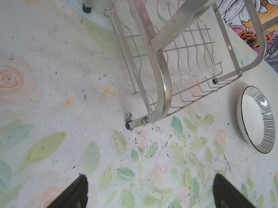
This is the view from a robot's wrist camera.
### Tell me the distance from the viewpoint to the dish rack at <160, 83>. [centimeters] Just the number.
15.5

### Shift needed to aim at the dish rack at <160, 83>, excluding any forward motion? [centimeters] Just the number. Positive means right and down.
[+0.8, -3.4]

